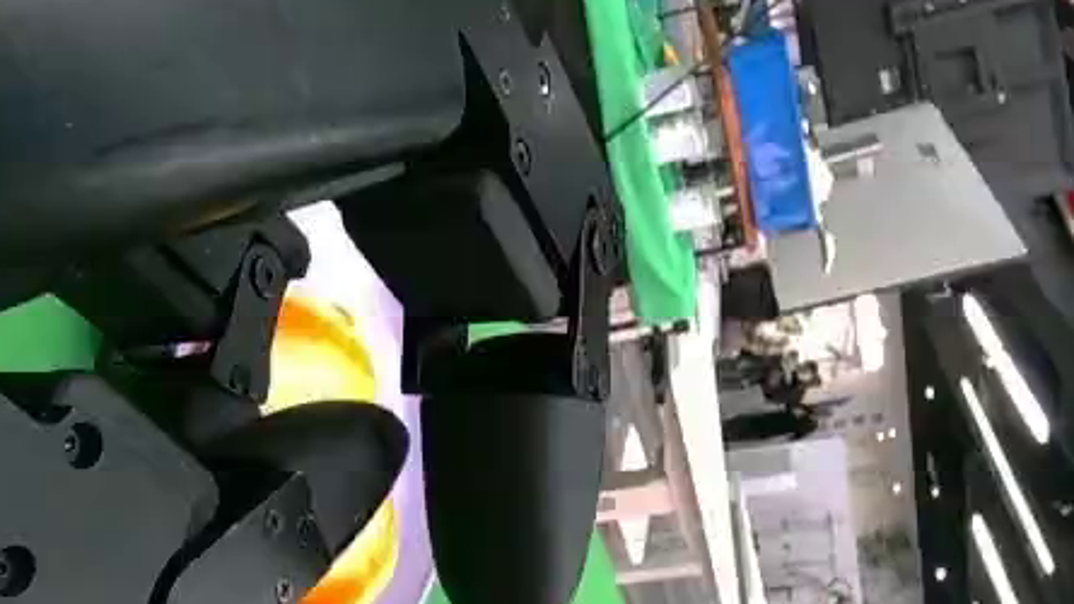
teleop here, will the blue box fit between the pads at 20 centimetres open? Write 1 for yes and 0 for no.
1
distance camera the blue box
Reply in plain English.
It's roughly 115.6 centimetres from the lens.
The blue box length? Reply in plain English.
I'd say 25.8 centimetres.
